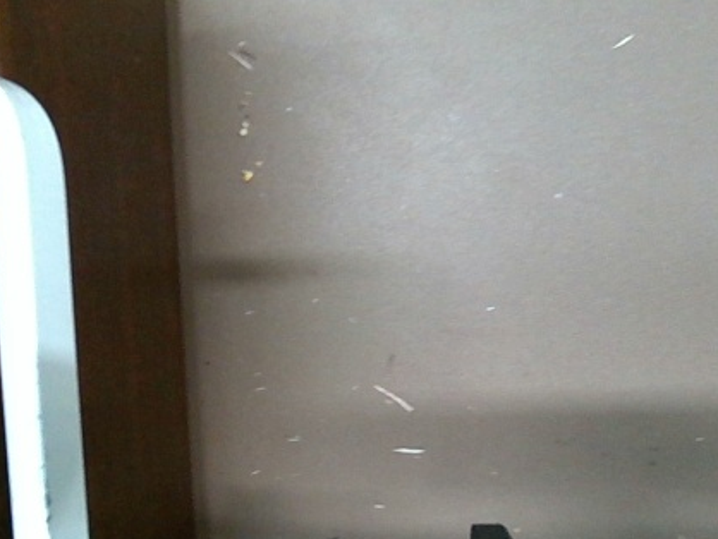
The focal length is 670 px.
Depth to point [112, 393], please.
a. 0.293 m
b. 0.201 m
b. 0.201 m
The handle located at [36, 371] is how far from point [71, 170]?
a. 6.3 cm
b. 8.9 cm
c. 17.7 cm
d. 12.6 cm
b. 8.9 cm
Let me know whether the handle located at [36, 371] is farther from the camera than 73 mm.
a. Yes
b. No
a. Yes
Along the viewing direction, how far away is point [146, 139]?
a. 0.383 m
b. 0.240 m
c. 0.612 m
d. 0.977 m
b. 0.240 m
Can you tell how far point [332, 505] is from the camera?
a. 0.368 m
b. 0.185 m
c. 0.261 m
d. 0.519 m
c. 0.261 m
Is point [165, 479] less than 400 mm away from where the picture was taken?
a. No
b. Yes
b. Yes
